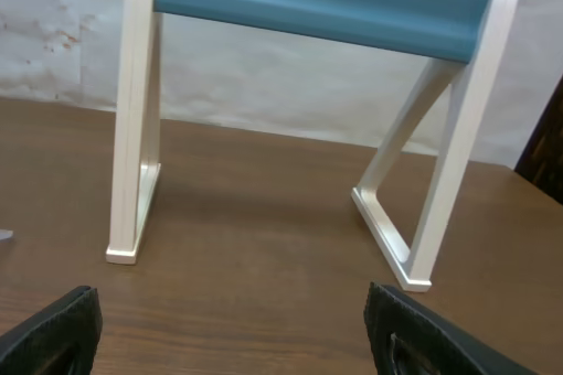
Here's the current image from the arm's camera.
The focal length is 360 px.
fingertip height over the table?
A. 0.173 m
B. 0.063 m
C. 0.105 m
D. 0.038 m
A. 0.173 m
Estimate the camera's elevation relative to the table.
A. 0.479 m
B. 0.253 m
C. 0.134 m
B. 0.253 m
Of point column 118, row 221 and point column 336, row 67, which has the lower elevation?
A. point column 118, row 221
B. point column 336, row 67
A. point column 118, row 221
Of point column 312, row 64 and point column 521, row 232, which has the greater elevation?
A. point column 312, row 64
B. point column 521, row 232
A. point column 312, row 64
